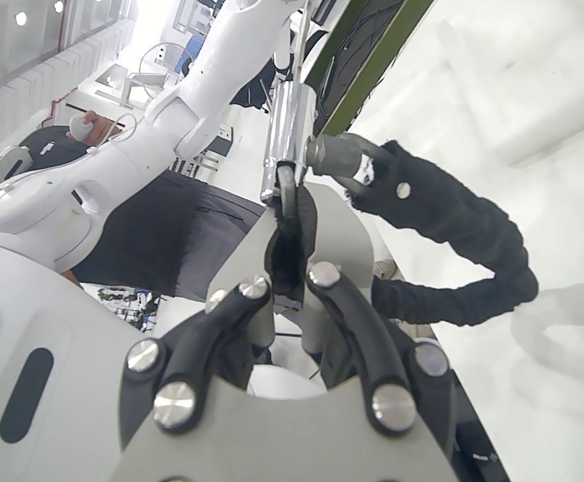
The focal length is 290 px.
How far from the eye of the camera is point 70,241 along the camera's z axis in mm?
398

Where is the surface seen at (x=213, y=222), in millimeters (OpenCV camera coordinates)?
(-242, -58, 896)

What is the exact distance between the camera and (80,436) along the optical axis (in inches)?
9.48

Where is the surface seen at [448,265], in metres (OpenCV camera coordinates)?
(0.200, 0.032, 0.374)

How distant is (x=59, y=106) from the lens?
5.05 meters

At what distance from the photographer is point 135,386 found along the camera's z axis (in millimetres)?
66

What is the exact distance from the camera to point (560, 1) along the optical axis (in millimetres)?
284

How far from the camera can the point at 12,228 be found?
333mm

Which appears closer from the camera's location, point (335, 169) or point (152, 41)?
point (335, 169)

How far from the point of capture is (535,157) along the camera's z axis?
12.03 inches

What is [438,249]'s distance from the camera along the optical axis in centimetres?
39.2

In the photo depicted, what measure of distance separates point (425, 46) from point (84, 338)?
0.66m

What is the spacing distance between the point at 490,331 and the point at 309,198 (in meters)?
0.32

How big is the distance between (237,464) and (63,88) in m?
7.02

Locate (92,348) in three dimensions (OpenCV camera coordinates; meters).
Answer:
(-0.191, 0.103, 0.278)

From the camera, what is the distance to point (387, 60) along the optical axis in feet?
2.11

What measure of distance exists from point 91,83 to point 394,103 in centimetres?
724.9

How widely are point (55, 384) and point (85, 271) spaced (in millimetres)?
649

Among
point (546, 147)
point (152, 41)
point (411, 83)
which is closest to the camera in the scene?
point (546, 147)

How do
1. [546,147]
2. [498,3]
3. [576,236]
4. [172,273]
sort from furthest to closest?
1. [172,273]
2. [498,3]
3. [546,147]
4. [576,236]

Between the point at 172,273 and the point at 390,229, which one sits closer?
the point at 390,229

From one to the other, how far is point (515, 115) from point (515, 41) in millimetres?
108

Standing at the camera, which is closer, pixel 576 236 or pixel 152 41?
pixel 576 236
